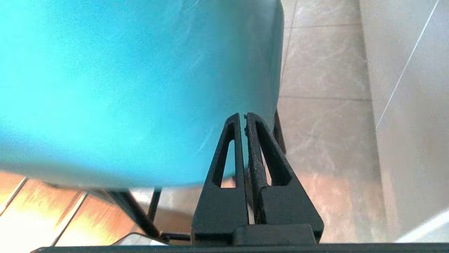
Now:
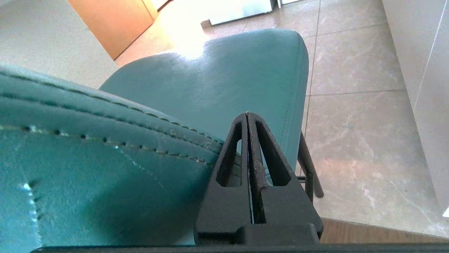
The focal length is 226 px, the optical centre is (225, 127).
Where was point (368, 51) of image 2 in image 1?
[340, 52]
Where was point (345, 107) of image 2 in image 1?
[311, 114]
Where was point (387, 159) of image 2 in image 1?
[346, 174]
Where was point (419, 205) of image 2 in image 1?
[370, 225]
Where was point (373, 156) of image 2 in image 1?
[333, 170]
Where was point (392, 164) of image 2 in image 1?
[350, 181]
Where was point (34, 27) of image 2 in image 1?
out of view
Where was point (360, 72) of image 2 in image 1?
[330, 76]
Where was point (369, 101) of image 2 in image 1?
[336, 108]
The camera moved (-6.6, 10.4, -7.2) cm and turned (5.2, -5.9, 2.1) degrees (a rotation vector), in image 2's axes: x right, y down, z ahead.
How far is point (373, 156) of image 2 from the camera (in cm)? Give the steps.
In image 1: (333, 170)
Lens distortion: small
With the camera's turn undone = (333, 170) rotated by (-5.2, 5.9, -2.1) degrees = (368, 190)
Parallax in y = 190 - 156 = 34 px
Pixels from centre = 190 - 127 = 63 px
Depth = (focal length · move down - pixels from centre · move ahead) / parallax = (226 · 10.4 - 63 · (-7.2)) / 34 = (2350.4 - (-453.6)) / 34 = 2804 / 34 = 82.5 cm
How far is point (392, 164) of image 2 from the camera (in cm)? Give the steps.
In image 1: (350, 181)
Lens distortion: small
With the camera's turn undone = (350, 181) rotated by (-5.2, 5.9, -2.1) degrees = (389, 202)
Parallax in y = 202 - 164 = 38 px
Pixels from centre = 202 - 127 = 75 px
Depth = (focal length · move down - pixels from centre · move ahead) / parallax = (226 · 10.4 - 75 · (-7.2)) / 38 = (2350.4 - (-540)) / 38 = 2890.4 / 38 = 76.1 cm
